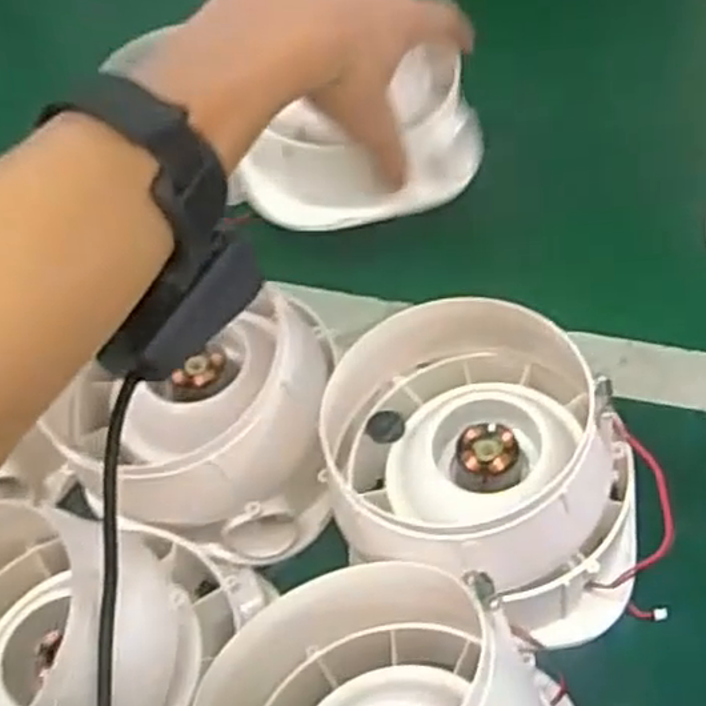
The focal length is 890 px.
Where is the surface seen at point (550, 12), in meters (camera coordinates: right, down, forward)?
(0.203, -0.332, 0.920)

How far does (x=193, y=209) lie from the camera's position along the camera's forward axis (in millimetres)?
325

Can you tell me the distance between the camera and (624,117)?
92.7 centimetres

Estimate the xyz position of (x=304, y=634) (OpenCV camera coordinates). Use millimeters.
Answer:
(-19, 117, 364)

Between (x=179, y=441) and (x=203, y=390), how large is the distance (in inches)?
1.03

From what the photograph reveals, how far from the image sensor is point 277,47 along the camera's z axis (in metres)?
0.363

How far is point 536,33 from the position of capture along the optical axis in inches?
36.84

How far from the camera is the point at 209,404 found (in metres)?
0.438

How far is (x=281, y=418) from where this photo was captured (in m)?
0.401

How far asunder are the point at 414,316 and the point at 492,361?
53 mm

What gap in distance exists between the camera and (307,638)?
1.194 feet

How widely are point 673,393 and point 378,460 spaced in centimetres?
16.8

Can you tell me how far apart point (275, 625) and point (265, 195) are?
0.870 feet

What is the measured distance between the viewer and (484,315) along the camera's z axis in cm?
41.6

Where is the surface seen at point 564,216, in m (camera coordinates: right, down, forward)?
(0.235, -0.145, 0.982)

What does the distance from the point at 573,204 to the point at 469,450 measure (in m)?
0.650

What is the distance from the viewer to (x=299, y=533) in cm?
44.4
